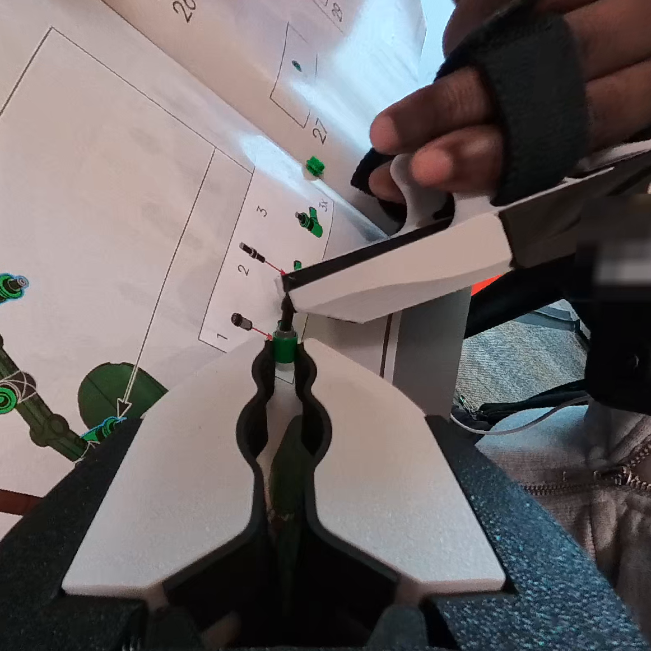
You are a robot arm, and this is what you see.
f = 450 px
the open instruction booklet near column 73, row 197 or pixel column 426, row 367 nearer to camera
The open instruction booklet near column 73, row 197 is in front.
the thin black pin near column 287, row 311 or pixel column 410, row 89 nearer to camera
The thin black pin near column 287, row 311 is in front.
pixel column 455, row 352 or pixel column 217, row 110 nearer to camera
Pixel column 217, row 110 is in front.
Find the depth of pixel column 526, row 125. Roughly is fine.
It's roughly 125mm from the lens.
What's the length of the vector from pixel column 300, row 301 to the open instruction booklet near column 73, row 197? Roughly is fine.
I get 66mm.
